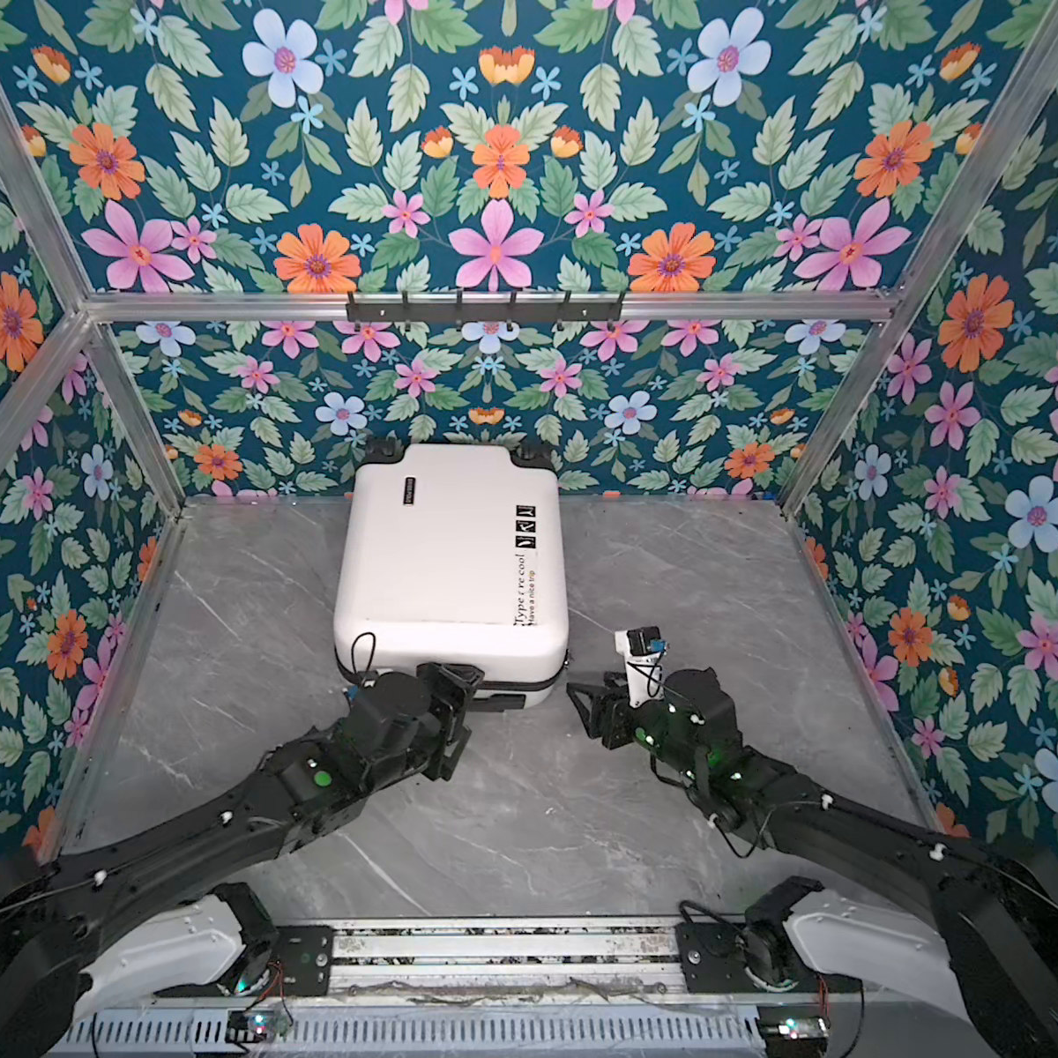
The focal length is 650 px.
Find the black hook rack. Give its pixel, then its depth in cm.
(404, 311), 93.3 cm
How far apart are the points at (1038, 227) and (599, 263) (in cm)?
49.8
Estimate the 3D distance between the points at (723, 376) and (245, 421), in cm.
80.6
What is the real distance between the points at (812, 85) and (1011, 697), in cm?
76.8
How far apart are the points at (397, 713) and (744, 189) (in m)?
0.791
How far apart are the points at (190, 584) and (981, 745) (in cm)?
117.8
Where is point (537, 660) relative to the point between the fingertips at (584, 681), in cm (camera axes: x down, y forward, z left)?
-3.3, -4.0, 6.9
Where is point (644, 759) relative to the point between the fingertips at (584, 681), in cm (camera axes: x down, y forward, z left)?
11.9, 4.5, -9.4
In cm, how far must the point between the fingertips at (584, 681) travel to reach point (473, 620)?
18.2
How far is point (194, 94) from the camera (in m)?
0.752
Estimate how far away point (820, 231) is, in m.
0.878
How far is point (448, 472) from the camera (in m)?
0.954
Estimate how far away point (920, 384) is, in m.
0.929
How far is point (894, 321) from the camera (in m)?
0.950
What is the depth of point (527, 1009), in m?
0.722
